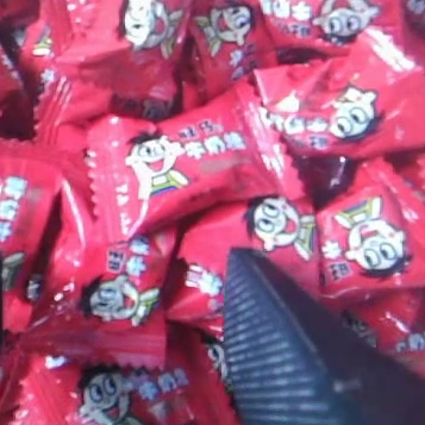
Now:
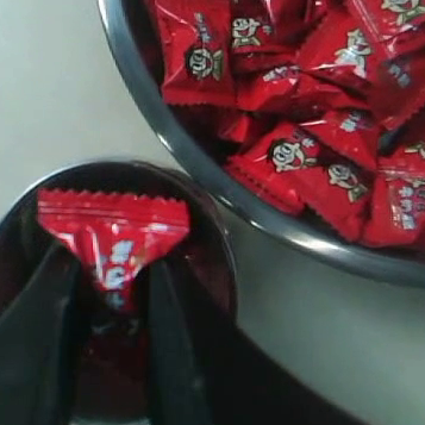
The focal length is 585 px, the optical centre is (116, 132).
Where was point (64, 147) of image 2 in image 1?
out of view
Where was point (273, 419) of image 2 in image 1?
on the gripper
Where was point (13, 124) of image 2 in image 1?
out of view
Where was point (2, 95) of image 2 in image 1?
out of view
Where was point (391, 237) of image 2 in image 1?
out of view
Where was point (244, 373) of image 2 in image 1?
on the gripper
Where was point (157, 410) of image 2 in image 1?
on the gripper
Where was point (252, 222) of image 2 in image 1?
out of view
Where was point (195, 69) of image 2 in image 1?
out of view
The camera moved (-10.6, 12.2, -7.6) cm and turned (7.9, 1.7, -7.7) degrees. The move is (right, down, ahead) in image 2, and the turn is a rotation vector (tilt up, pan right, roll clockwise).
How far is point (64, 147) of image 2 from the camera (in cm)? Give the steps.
Match in image 1: out of view, so can't triangulate
Depth by eye ≈ 23.6 cm
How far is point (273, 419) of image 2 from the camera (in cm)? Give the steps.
Match in image 1: it moves with the camera, so can't triangulate
Depth by eye ≈ 6.3 cm
